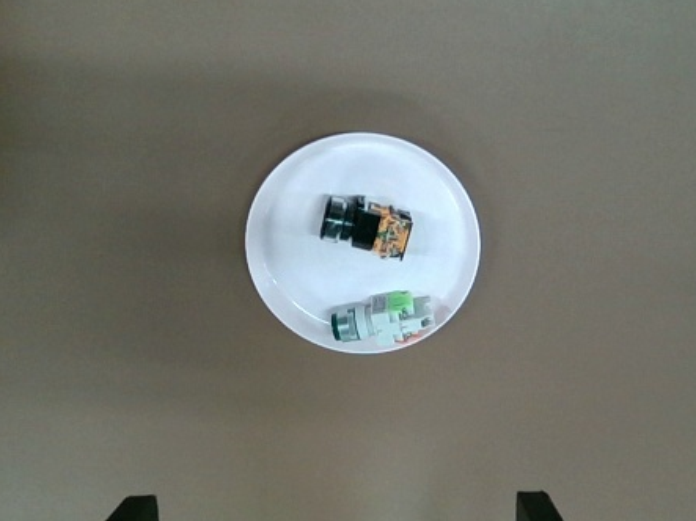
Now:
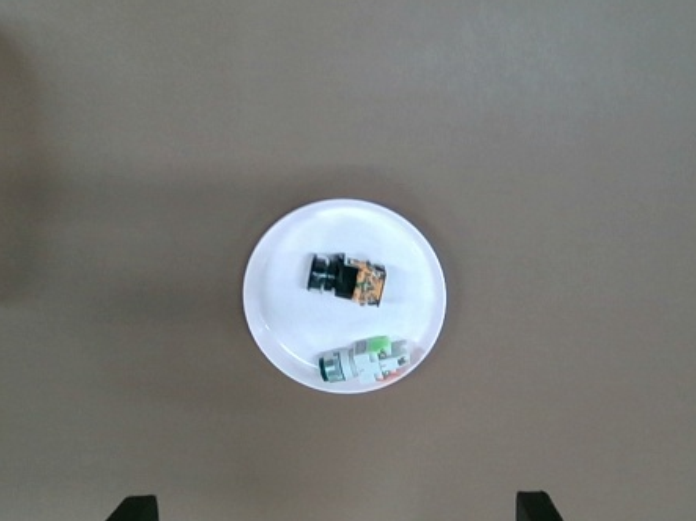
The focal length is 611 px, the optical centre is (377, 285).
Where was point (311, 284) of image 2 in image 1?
[325, 232]
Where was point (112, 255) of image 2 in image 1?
[92, 189]
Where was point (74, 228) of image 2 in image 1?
[47, 156]
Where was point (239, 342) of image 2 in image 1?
[241, 293]
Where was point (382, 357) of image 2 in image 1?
[404, 317]
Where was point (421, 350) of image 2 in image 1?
[447, 309]
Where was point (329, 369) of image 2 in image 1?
[342, 327]
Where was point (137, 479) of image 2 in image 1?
[130, 435]
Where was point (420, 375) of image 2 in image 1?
[443, 337]
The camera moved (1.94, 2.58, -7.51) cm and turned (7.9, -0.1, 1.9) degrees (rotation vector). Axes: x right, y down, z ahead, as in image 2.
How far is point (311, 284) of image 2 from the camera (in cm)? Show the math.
In image 1: (325, 232)
Lens distortion: small
With the camera's turn undone = (325, 232) rotated by (-7.9, 0.1, -1.9) degrees = (326, 318)
Shift in y = 318 − 284 = 34 px
Pixels from centre = 318 − 285 = 33 px
Depth = (focal length × move down − pixels from centre × move ahead) / shift = (611 × 2.58 − 33 × (-7.51)) / 34 = (1576.38 − (-247.83)) / 34 = 1824.21 / 34 = 53.7 cm
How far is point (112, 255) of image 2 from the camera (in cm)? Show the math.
In image 1: (92, 189)
Lens distortion: small
With the camera's turn undone = (92, 189) rotated by (-7.9, 0.1, -1.9) degrees = (95, 283)
Shift in y = 283 − 255 = 28 px
Pixels from centre = 283 − 285 = -2 px
Depth = (focal length × move down − pixels from centre × move ahead) / shift = (611 × 2.58 − (-2) × (-7.51)) / 28 = (1576.38 − 15.02) / 28 = 1561.36 / 28 = 55.8 cm
